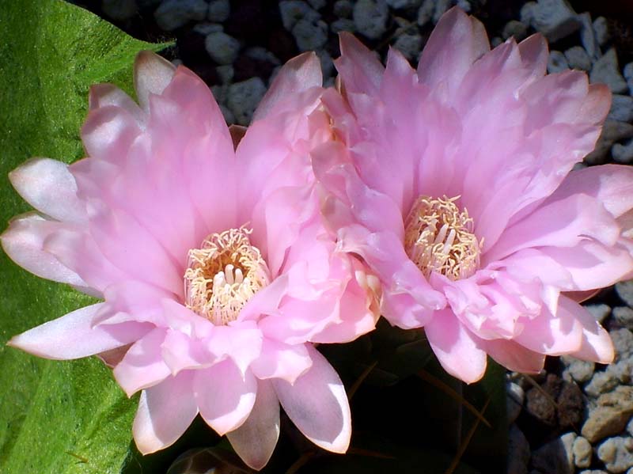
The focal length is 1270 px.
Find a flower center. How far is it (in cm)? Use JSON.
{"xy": [224, 275], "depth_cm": 23.8}
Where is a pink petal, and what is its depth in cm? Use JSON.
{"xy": [77, 336], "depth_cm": 20.7}
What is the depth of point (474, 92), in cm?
21.9
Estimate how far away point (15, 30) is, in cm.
26.7
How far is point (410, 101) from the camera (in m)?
0.22
